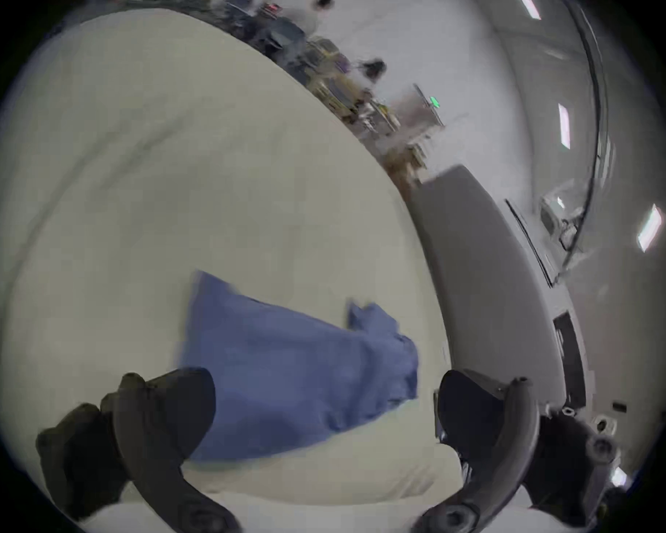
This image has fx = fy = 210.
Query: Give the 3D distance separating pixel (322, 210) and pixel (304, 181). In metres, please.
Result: About 0.071 metres, straight-line.
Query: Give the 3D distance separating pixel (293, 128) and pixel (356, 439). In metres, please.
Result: About 0.673 metres, straight-line.
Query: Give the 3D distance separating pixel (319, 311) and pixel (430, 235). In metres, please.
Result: About 1.045 metres, straight-line.
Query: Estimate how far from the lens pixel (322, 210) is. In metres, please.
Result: It's about 0.396 metres away.
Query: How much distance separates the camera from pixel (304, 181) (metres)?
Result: It's 0.390 metres away.
